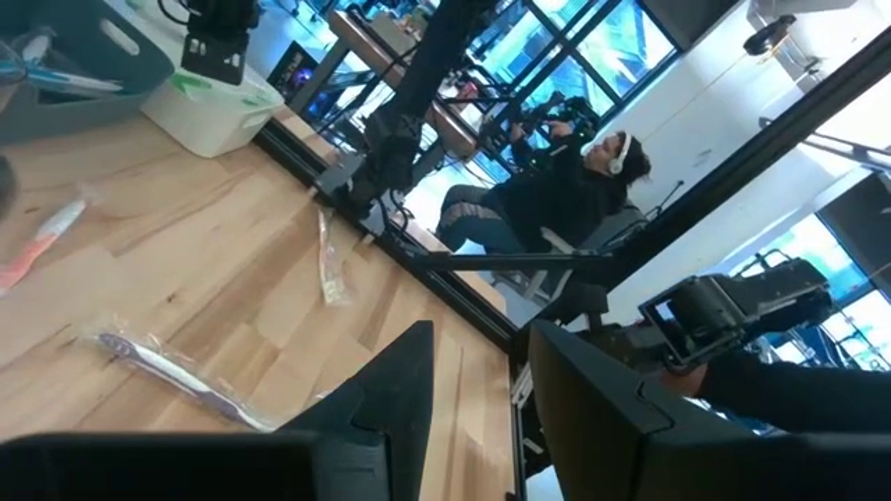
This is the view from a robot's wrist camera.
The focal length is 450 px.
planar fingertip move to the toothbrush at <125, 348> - 246 millimetres left, then 120 millimetres down
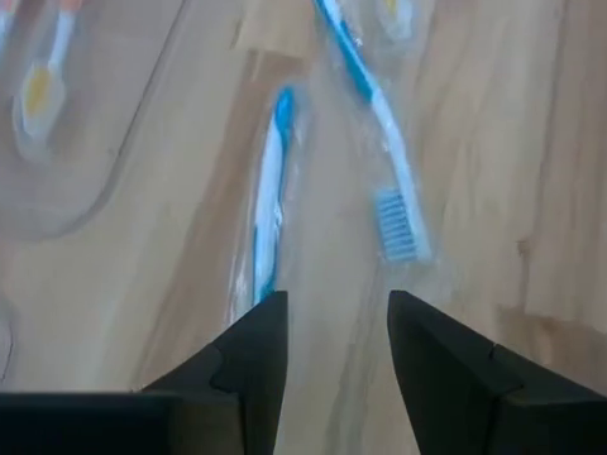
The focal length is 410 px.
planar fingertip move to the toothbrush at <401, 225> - 25 millimetres right, then 5 millimetres up
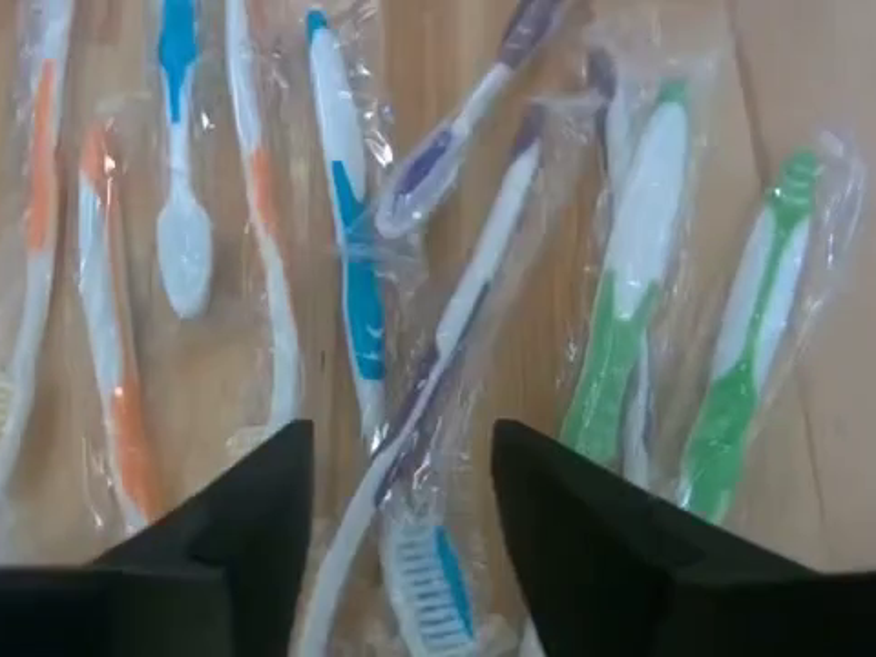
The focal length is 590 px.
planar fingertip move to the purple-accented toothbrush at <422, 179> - 8 millimetres right, then 39 millimetres up
